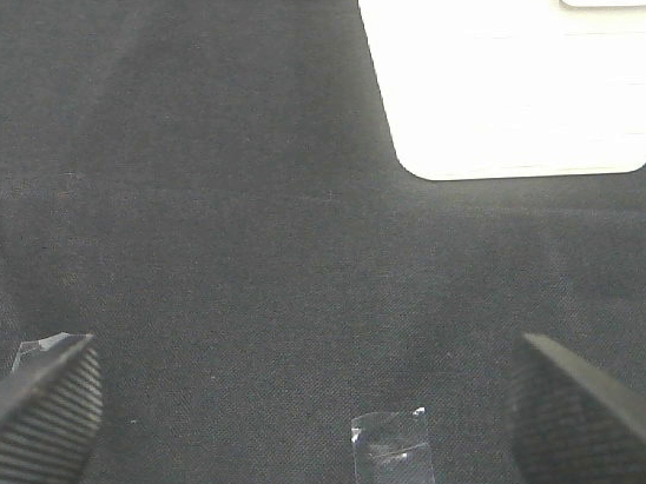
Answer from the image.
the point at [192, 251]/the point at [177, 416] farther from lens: point at [192, 251]
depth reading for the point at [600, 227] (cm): 44
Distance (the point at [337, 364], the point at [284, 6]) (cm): 40
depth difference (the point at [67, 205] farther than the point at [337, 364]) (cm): 7
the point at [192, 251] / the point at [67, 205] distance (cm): 11
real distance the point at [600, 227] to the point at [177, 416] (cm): 32
